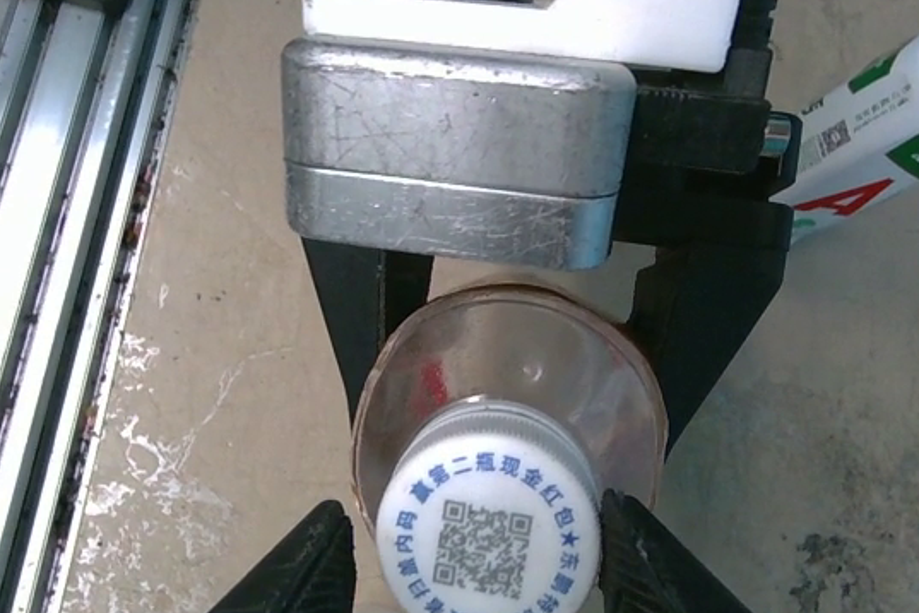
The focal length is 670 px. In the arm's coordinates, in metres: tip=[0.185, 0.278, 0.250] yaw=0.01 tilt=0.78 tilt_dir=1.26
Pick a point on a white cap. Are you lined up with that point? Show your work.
White cap: at (492, 543)
Going straight down, the gripper lands at: (476, 531)
Gap right in the picture ≈ -0.001 m
Gap up in the picture ≈ 0.000 m
Picture right, in the arm's axes = (cos(yaw), sin(yaw)) = (cos(0.01), sin(0.01)) = (1.000, 0.010)
Picture up, in the arm's axes = (-sin(yaw), cos(yaw)) = (-0.010, 1.000)
Move = gap right * picture right + gap up * picture up = -0.001 * (1.000, 0.010) + 0.000 * (-0.010, 1.000) = (-0.001, 0.000) m
Target = tip + move = (0.185, 0.278) + (-0.001, 0.000) = (0.184, 0.278) m
Length of the move = sqrt((-0.001)^2 + 0.000^2) = 0.001 m
Lined up (within 0.02 m)? 0.001 < 0.02, so yes
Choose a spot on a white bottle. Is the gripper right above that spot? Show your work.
White bottle: at (894, 110)
Going straight down, the gripper lands at: (476, 531)
Gap right in the picture ≈ 0.215 m
Gap up in the picture ≈ 0.155 m
Picture right, in the arm's axes = (cos(yaw), sin(yaw)) = (cos(0.01), sin(0.01)) = (1.000, 0.010)
Picture up, in the arm's axes = (-sin(yaw), cos(yaw)) = (-0.010, 1.000)
Move = gap right * picture right + gap up * picture up = 0.215 * (1.000, 0.010) + 0.155 * (-0.010, 1.000) = (0.213, 0.157) m
Target = tip + move = (0.185, 0.278) + (0.213, 0.157) = (0.398, 0.435) m
Length of the move = sqrt(0.213^2 + 0.157^2) = 0.265 m
Lined up (within 0.02 m)? 0.265 >= 0.02, so no
